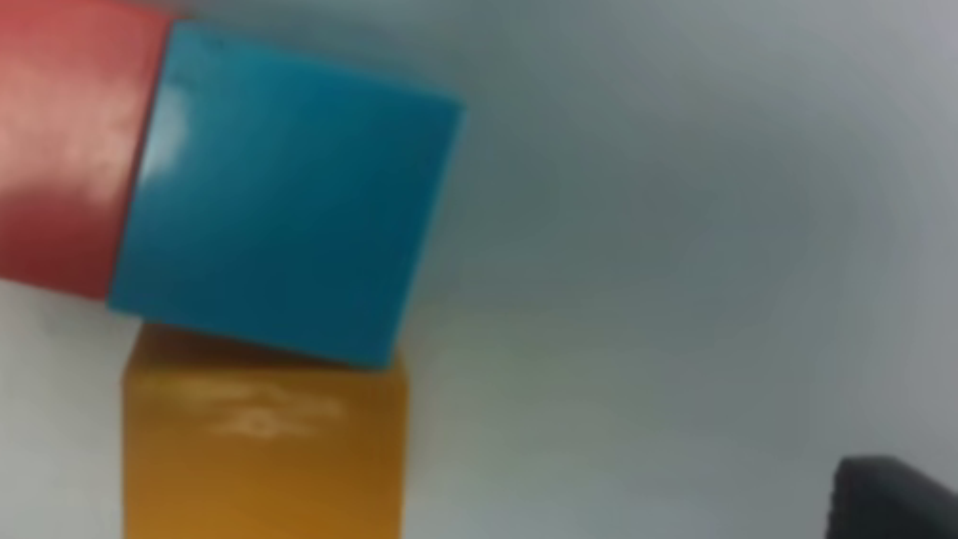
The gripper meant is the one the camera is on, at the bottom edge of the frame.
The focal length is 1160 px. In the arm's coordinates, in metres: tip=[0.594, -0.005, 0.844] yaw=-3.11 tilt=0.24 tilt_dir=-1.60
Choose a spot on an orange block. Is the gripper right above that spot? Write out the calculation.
Orange block: pixel (261, 452)
Where the gripper would land: (355, 400)
Offset right in the image ~ -0.013 m
Offset up in the image ~ -0.008 m
Image right, in the arm's axes = (cos(yaw), sin(yaw)) = (cos(-3.11), sin(-3.11)) = (-1.000, -0.032)
Image up, in the arm's axes = (-sin(yaw), cos(yaw)) = (0.032, -1.000)
Move = offset right * image right + offset up * image up = -0.013 * (-1.000, -0.032) + (-0.008) * (0.032, -1.000) = (0.013, 0.008) m
New position = tip + move = (0.594, -0.005) + (0.013, 0.008) = (0.607, 0.003) m
Length of the move = sqrt(0.013**2 + 0.008**2) = 0.015 m
Lined up (within 0.02 m)? 0.015 < 0.02, so yes
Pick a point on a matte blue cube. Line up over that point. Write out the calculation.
Matte blue cube: pixel (292, 170)
Where the gripper would land: (355, 400)
Offset right in the image ~ -0.009 m
Offset up in the image ~ 0.032 m
Image right, in the arm's axes = (cos(yaw), sin(yaw)) = (cos(-3.11), sin(-3.11)) = (-1.000, -0.032)
Image up, in the arm's axes = (-sin(yaw), cos(yaw)) = (0.032, -1.000)
Move = offset right * image right + offset up * image up = -0.009 * (-1.000, -0.032) + 0.032 * (0.032, -1.000) = (0.010, -0.032) m
New position = tip + move = (0.594, -0.005) + (0.010, -0.032) = (0.604, -0.037) m
Length of the move = sqrt(0.010**2 + (-0.032)**2) = 0.034 m
Lined up to begin with (within 0.02 m)? 0.034 >= 0.02, so no
